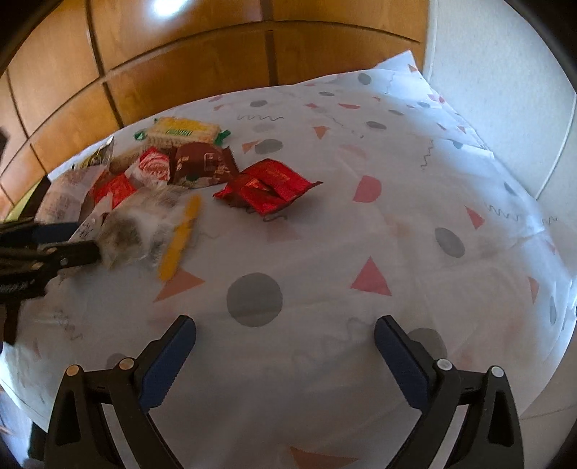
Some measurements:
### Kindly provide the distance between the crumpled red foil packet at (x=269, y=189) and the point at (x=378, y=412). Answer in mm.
I'd say 148mm.

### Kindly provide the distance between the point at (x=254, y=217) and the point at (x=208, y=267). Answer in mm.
I'd say 50mm.

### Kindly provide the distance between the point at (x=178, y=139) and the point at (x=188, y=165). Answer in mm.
I'd say 74mm.

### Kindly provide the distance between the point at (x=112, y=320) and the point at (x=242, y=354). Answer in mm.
I'd say 98mm.

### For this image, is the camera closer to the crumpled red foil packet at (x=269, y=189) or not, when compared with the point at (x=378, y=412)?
No

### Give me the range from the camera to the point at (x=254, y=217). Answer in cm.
16.0cm from the camera.

